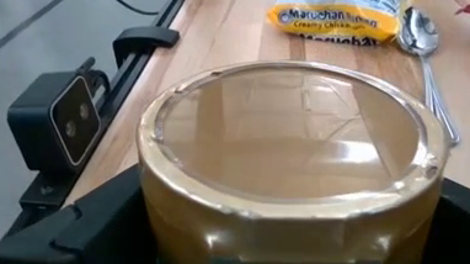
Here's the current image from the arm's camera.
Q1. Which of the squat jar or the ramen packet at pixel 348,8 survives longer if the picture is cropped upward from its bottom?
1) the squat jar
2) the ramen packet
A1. 2

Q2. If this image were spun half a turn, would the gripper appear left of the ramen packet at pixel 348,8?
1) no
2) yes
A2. 1

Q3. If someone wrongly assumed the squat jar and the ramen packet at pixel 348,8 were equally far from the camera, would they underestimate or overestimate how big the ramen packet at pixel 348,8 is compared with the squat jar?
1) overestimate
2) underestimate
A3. 2

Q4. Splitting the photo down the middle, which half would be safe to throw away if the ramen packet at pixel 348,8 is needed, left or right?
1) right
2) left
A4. 2

